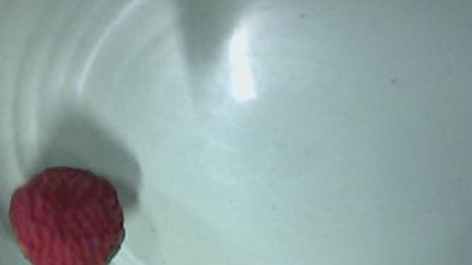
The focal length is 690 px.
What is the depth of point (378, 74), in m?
0.170
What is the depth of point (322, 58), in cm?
16.9
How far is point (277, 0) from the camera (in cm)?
15.9
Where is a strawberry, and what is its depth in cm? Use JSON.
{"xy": [65, 212], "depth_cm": 19.4}
